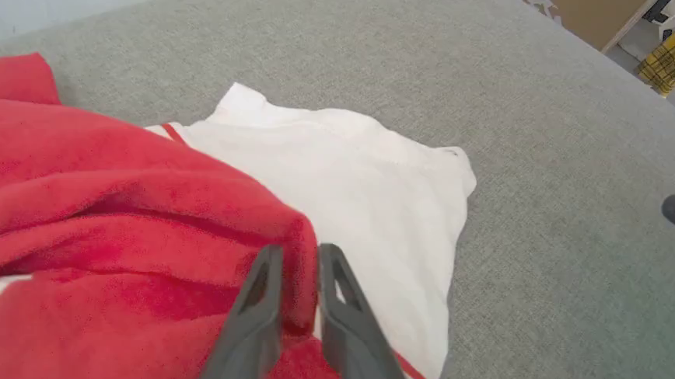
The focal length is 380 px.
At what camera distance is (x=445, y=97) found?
252mm

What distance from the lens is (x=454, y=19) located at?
13.05 inches

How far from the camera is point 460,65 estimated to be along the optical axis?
0.928 feet

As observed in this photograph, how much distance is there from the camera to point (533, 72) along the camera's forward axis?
0.31 meters

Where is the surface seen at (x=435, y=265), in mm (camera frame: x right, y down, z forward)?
(42, 34, 171)

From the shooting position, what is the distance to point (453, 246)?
0.18m

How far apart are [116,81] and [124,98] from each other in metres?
0.02

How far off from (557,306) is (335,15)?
9.37 inches

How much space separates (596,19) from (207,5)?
0.80 meters

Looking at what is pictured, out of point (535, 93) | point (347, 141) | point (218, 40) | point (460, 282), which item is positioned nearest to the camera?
point (460, 282)

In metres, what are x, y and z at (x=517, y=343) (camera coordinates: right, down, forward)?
(0.076, 0.066, 0.165)

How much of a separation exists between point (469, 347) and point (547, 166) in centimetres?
13.4

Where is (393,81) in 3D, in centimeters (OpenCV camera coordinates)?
(3.5, -6.9, 24.9)

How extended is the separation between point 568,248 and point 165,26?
0.889 feet

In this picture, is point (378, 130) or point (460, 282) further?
point (378, 130)

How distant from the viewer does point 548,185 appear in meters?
0.23

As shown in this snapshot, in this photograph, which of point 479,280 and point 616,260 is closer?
point 479,280

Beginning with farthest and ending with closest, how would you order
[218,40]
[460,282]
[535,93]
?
1. [535,93]
2. [218,40]
3. [460,282]

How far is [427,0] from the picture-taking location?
1.130ft

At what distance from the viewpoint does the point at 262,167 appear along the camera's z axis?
0.560 feet

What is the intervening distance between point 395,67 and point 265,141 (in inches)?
4.78

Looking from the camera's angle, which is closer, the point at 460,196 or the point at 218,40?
the point at 460,196

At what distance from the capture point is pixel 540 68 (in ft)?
1.03
